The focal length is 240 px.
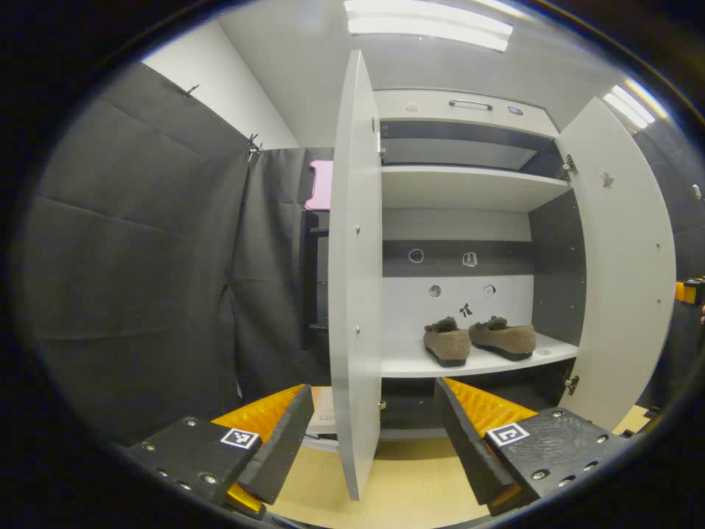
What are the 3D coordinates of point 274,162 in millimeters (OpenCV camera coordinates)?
(-444, -643, 1149)

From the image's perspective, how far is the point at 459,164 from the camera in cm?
69.9

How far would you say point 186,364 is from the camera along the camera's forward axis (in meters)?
0.649

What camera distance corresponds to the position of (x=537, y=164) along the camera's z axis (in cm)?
51.4

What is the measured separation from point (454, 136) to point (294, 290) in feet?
3.055

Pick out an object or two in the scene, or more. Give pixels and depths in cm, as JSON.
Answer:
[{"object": "shoe cabinet", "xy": [468, 188], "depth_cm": 53.3}]

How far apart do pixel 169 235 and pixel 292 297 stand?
2.021 feet

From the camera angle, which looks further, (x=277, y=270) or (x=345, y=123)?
(x=277, y=270)

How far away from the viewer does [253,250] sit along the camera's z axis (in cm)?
104.7

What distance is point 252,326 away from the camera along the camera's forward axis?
38.79 inches

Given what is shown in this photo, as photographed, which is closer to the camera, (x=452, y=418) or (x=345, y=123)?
(x=452, y=418)

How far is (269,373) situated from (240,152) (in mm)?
1310

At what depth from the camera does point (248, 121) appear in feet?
5.462

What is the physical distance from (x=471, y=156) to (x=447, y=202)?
0.746ft

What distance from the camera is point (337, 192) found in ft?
0.601

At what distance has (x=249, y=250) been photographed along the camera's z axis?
3.426 ft

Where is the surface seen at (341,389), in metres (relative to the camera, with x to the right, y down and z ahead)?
(-0.011, 0.118, 0.171)

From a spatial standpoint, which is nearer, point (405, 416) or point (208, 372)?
point (405, 416)
